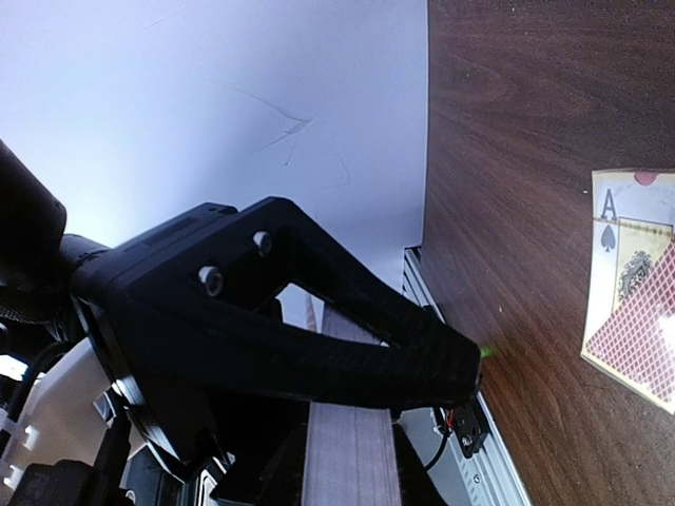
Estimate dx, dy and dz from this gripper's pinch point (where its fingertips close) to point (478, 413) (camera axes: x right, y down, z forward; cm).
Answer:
(13.2, 10.7, 22.0)

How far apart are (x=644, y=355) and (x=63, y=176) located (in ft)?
2.177

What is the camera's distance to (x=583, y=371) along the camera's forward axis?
0.556 feet

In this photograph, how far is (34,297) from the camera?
0.110 meters

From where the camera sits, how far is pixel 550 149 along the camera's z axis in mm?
187

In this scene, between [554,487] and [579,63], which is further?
[554,487]

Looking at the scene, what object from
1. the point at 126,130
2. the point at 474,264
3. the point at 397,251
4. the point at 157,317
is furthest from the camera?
the point at 397,251

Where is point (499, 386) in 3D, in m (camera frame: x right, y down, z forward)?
(0.138, 0.120, 0.280)

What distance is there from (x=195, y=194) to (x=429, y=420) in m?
0.469

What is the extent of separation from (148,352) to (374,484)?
0.177ft

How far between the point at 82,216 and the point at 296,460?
0.583 meters

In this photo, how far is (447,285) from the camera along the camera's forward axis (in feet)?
1.299

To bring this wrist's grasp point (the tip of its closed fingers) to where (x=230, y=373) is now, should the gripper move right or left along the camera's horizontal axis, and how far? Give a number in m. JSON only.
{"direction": "left", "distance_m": 0.025}

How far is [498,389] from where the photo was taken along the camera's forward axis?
28.0 cm

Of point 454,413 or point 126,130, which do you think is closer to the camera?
point 454,413

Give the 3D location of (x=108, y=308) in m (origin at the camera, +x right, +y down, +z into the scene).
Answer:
(-0.051, 0.013, 0.066)

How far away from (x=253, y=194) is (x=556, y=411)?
436mm

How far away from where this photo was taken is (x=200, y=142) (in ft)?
1.428

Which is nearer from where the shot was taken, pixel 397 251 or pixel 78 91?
pixel 78 91

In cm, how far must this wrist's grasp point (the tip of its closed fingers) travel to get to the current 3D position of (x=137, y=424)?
6.9

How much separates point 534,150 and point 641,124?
0.091 meters

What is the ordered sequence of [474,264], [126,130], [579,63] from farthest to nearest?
[126,130] > [474,264] > [579,63]

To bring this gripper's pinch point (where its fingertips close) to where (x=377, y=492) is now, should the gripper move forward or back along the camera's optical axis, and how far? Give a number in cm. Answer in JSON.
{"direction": "back", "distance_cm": 3.5}

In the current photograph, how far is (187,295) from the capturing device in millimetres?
71

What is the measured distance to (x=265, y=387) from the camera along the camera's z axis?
69 mm

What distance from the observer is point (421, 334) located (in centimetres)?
8.4

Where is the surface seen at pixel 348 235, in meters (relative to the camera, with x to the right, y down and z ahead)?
(0.008, -0.022, 0.529)
